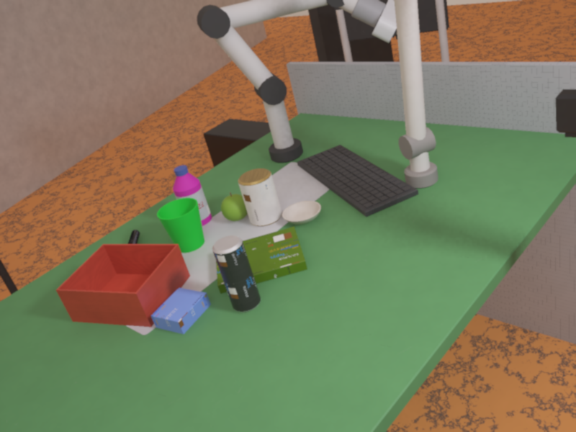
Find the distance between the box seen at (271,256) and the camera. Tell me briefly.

It's roughly 1.12 meters from the lens.

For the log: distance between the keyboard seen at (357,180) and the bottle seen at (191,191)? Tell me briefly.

I get 0.38 meters.

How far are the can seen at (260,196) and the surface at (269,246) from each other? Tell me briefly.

They're about 0.13 meters apart.

